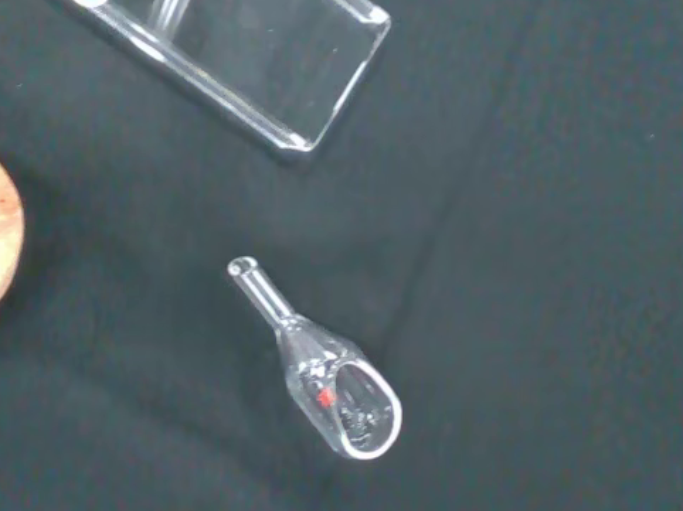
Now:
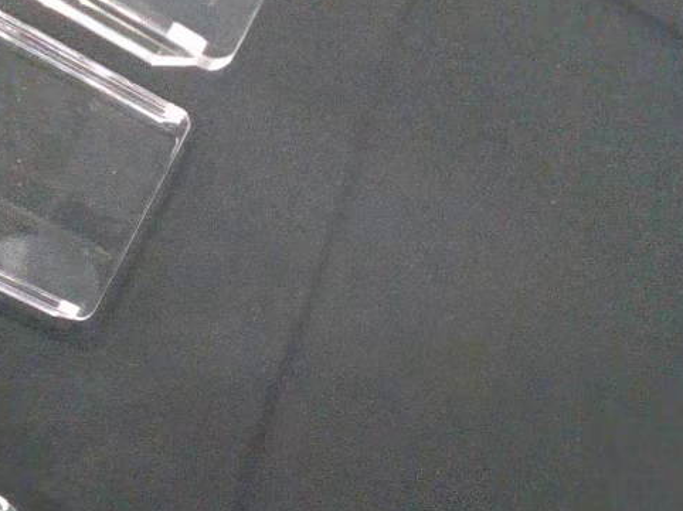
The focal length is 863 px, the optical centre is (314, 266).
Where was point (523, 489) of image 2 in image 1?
[618, 344]
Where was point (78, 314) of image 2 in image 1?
[303, 145]
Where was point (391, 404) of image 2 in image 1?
[522, 260]
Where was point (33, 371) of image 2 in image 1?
[270, 180]
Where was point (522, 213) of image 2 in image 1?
[632, 138]
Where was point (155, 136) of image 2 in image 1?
[362, 31]
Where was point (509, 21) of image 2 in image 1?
out of view
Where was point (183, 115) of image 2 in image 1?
[385, 18]
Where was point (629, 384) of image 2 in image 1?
out of view
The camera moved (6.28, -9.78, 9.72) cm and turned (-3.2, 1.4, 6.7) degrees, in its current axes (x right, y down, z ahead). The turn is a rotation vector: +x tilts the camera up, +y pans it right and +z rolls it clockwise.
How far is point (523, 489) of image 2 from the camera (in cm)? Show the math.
In image 1: (618, 344)
Lens distortion: small
Corrected for the turn = (618, 344) rotated by (3.2, -1.4, -6.7) degrees = (598, 261)
Disparity in y = 261 - 489 = -228 px
Pixels from centre = 261 - 266 = -5 px
Depth = (focal length × move down - pixels from centre × move ahead) / disparity = (863 × (-9.78) - (-5) × 9.72) / (-228) = (-8440.14 - (-48.6)) / (-228) = -8391.54 / (-228) = 36.8 cm
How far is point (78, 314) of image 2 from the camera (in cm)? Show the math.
In image 1: (303, 145)
Lens distortion: small
Corrected for the turn = (303, 145) rotated by (3.2, -1.4, -6.7) degrees = (265, 99)
Disparity in y = 99 - 314 = -215 px
Pixels from centre = 99 - 266 = -167 px
Depth = (focal length × move down - pixels from centre × move ahead) / disparity = (863 × (-9.78) - (-167) × 9.72) / (-215) = (-8440.14 - (-1623.24)) / (-215) = -6816.9 / (-215) = 31.7 cm
